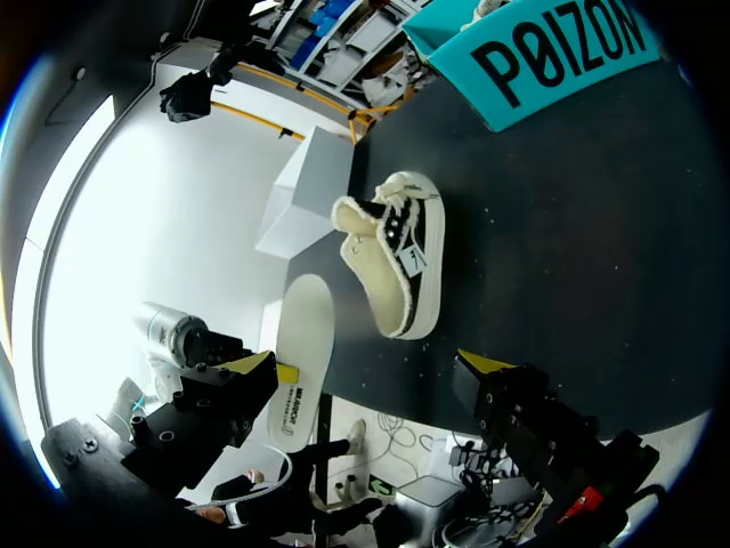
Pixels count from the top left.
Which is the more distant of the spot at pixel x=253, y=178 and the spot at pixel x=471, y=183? the spot at pixel x=253, y=178
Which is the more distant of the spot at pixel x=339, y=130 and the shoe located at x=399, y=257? the spot at pixel x=339, y=130
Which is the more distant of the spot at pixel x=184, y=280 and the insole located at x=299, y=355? the spot at pixel x=184, y=280
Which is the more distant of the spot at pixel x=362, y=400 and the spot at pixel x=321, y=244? the spot at pixel x=321, y=244
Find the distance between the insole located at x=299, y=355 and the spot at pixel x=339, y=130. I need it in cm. 239.0cm
